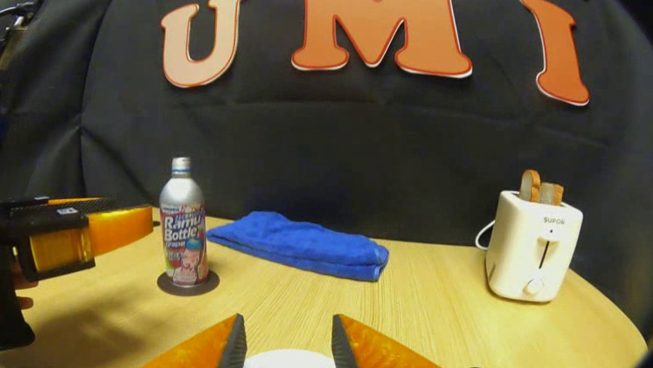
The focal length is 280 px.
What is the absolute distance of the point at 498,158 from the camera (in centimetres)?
49.5

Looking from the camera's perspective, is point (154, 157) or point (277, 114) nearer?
point (277, 114)

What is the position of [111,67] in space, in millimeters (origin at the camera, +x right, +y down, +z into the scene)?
(-734, -491, 682)

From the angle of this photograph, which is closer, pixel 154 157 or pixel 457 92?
pixel 457 92

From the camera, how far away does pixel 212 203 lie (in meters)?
0.707

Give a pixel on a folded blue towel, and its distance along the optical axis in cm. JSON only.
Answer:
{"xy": [300, 245], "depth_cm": 49.8}

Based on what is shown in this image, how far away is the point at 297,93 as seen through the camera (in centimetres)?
57.8

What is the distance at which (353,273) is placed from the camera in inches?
16.84

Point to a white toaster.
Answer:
[532, 255]

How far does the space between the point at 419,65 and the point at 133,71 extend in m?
0.815

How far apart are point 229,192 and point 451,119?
561mm

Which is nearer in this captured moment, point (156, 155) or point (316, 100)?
point (316, 100)

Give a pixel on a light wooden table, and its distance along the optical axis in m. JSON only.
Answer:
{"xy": [473, 332], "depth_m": 0.268}

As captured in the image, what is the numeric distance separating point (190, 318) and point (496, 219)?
0.556 meters

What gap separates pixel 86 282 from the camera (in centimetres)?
29.0

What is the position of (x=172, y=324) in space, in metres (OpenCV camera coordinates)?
(-0.177, 0.189, 0.253)

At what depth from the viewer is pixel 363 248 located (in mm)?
489

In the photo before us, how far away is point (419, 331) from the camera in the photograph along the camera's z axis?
0.283 meters

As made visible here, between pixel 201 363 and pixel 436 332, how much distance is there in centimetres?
29.9

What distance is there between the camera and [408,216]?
0.592 m
